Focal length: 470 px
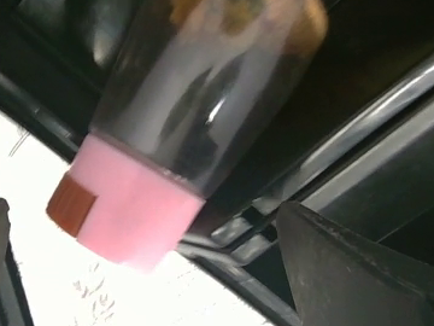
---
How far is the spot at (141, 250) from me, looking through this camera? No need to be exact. 153 mm
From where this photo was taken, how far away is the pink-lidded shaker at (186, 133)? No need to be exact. 151 mm
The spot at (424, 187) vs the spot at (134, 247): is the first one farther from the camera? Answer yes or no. Yes
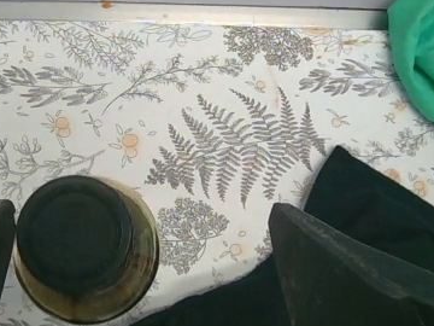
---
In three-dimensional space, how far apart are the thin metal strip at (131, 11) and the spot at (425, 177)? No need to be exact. 297 mm
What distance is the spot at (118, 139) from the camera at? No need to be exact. 382 mm
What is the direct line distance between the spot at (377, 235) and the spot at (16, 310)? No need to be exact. 276 mm
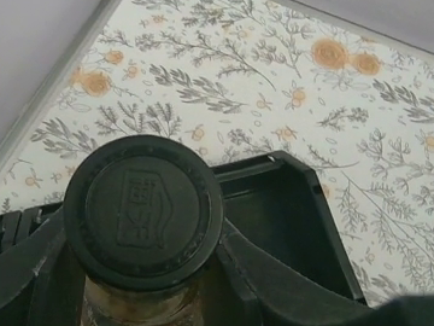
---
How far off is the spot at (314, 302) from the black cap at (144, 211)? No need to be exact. 42 mm
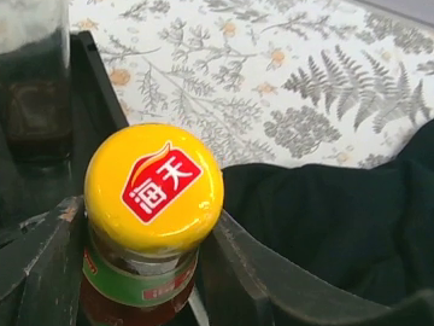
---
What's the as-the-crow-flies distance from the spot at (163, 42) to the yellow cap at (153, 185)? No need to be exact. 387 mm
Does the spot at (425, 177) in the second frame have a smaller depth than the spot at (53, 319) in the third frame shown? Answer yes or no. No
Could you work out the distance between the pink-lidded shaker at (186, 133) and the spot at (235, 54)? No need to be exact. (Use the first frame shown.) 29 mm
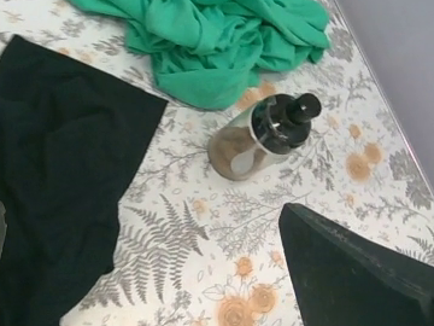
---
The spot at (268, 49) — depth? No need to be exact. 593 mm
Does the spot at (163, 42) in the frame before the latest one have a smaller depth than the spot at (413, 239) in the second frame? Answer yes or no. No
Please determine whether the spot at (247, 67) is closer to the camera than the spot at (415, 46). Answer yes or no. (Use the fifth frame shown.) Yes
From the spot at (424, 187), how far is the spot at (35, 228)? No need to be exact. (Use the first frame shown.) 206 mm
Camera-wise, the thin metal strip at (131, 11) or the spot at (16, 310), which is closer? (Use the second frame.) The spot at (16, 310)
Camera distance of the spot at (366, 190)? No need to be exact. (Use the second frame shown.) 399 mm
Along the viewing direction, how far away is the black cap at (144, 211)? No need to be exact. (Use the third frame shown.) 102 mm
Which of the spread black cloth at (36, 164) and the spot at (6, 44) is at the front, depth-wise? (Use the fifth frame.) The spread black cloth at (36, 164)
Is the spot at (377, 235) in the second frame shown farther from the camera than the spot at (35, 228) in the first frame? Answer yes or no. Yes
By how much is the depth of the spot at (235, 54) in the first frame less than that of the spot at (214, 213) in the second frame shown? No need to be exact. 234 mm
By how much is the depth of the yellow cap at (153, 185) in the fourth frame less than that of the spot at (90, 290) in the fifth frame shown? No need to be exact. 328 mm
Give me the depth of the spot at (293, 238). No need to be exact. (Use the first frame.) 143 mm
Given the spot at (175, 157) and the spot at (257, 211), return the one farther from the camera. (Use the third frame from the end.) The spot at (257, 211)
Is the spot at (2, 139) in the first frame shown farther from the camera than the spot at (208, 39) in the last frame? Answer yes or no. No
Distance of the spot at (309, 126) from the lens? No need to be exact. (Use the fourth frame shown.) 472 mm
